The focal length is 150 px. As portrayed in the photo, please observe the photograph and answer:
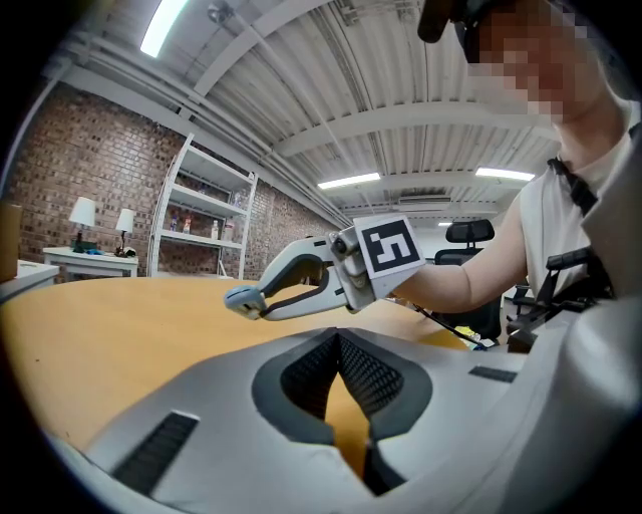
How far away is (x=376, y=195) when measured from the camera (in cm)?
404.5

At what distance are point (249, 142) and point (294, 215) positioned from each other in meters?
1.74

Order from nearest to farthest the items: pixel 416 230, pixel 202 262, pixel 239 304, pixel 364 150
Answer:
pixel 239 304 → pixel 202 262 → pixel 364 150 → pixel 416 230

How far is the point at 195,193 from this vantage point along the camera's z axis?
1.11 metres

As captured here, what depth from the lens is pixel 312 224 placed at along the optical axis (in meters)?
3.96

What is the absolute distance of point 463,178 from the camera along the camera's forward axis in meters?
2.35

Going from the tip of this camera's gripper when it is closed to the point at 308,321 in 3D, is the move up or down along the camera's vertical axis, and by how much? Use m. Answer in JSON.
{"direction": "down", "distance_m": 0.094}

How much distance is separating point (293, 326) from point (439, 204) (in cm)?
447.5

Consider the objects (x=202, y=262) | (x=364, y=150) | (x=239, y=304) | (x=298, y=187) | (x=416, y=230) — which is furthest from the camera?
(x=416, y=230)

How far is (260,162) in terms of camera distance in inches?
91.48

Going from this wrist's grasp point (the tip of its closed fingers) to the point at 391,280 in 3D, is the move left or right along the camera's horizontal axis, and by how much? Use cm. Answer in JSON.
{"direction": "right", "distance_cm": 5.2}

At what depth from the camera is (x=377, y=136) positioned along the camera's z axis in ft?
6.60

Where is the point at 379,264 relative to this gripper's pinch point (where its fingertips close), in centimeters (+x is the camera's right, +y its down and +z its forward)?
(4.1, -4.1, 3.5)

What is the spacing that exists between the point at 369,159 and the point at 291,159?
1522mm

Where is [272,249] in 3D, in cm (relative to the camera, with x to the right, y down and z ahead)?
(-108.7, -5.4, 274.4)

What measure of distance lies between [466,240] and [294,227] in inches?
120.39

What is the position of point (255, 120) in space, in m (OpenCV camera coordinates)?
(-1.119, -1.960, 1.704)

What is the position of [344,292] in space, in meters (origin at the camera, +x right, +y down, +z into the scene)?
(0.016, 0.045, 0.165)

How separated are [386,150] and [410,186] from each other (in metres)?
1.06

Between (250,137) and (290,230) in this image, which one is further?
(290,230)

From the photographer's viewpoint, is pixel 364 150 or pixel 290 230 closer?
pixel 364 150

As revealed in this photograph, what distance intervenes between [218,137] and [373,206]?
418.9cm

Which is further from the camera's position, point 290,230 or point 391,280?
point 290,230

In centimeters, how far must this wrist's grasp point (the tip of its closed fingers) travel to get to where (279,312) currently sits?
7.3

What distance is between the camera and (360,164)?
2.79m

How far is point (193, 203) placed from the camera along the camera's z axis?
131.0 centimetres

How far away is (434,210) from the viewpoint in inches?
154.06
